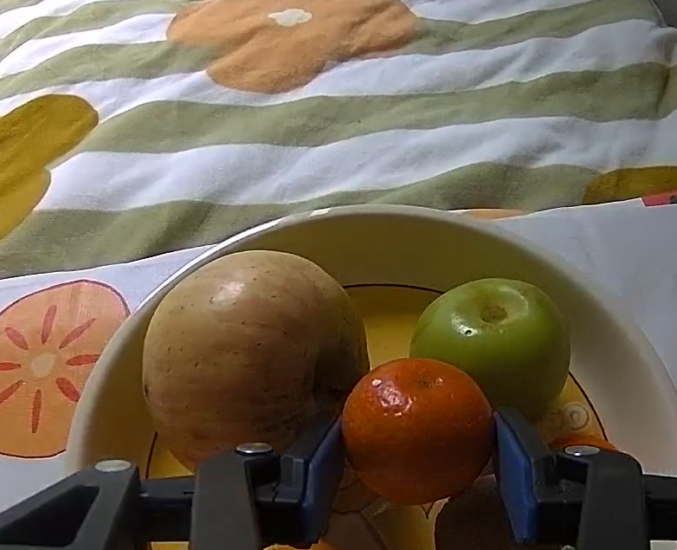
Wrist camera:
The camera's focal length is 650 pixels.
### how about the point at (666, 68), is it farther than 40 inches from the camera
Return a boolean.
false

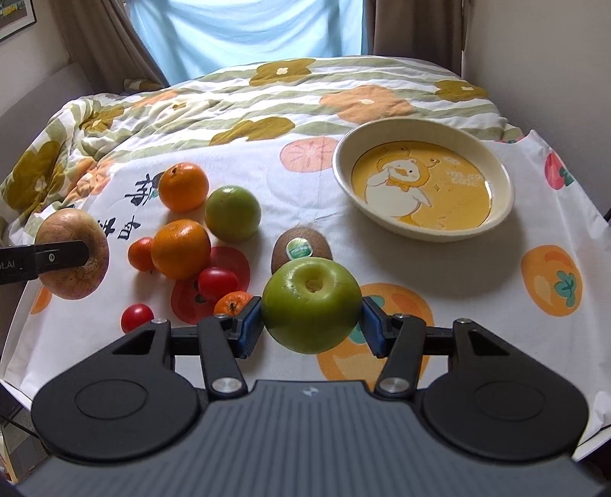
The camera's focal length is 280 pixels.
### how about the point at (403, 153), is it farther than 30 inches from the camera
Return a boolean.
false

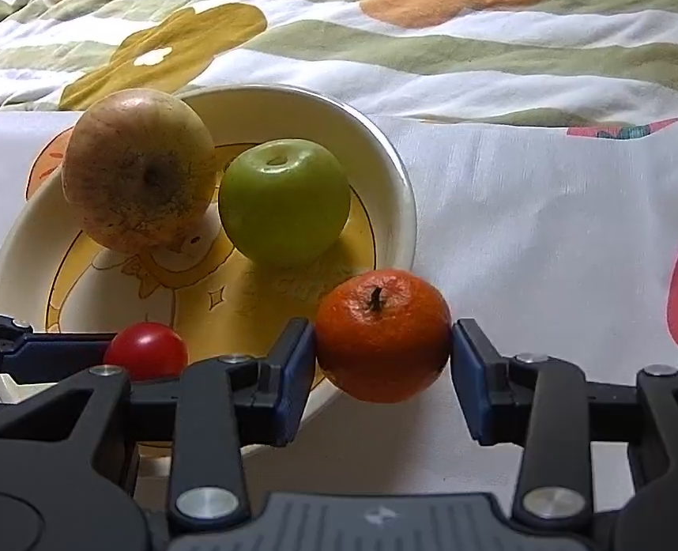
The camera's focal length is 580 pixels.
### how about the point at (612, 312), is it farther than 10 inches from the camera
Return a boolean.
false

